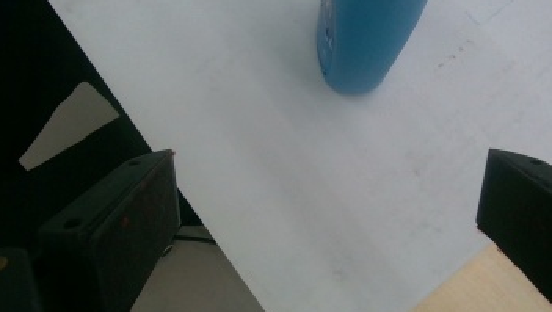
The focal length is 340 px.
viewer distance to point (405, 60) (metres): 0.288
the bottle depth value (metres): 0.192
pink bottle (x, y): No pink bottle in view
